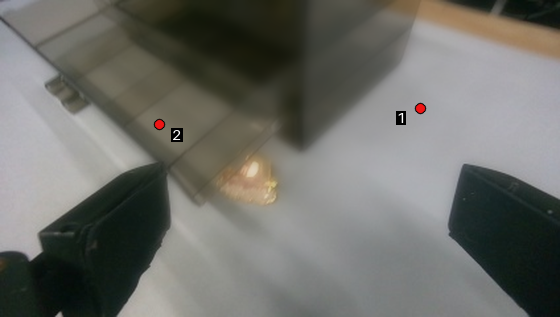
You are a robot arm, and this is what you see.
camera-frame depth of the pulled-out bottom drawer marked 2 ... 21.4 cm.
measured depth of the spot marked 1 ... 21.2 cm.
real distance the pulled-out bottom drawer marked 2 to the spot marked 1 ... 19.5 cm.
